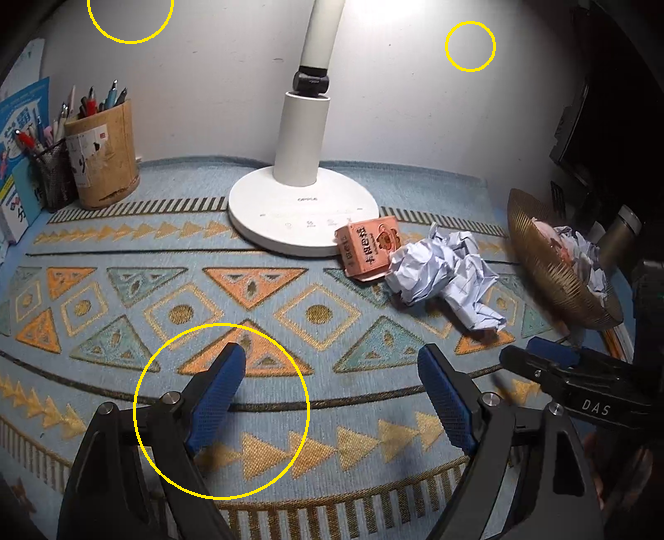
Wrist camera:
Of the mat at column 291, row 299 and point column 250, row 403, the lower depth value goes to point column 250, row 403.
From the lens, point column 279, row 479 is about 104 millimeters away.
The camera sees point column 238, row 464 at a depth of 104 millimeters.
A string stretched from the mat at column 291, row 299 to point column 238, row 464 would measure 120 millimeters.
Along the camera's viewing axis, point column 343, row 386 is 149 millimeters out.
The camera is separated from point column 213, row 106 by 243 millimeters.
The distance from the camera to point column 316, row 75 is 186 millimeters.
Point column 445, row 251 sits 183 millimeters from the camera.
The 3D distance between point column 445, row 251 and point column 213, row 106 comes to 309 millimeters.
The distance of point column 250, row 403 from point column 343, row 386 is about 59 millimeters.
